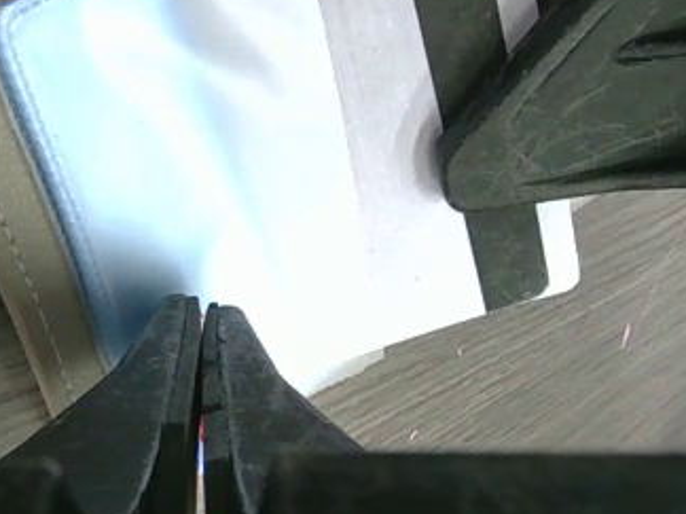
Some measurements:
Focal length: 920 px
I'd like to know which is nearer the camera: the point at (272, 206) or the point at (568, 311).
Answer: point at (272, 206)
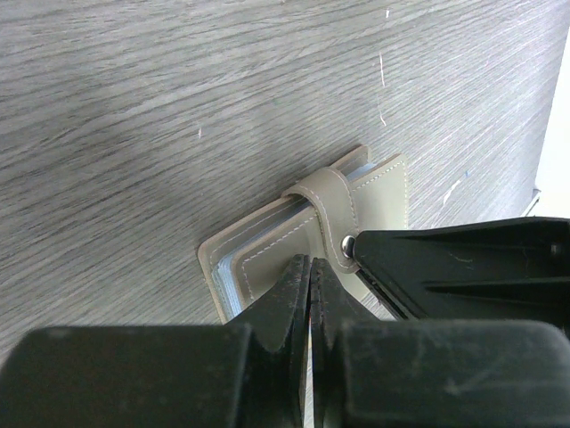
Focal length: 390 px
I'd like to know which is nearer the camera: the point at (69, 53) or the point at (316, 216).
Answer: point at (69, 53)
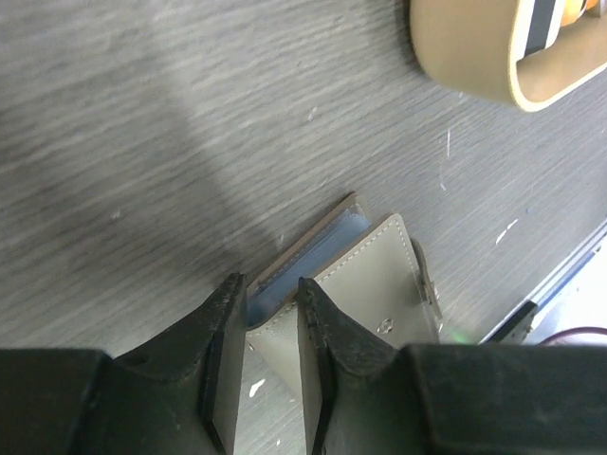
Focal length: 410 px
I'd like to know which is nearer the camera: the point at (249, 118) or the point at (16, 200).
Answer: point at (16, 200)
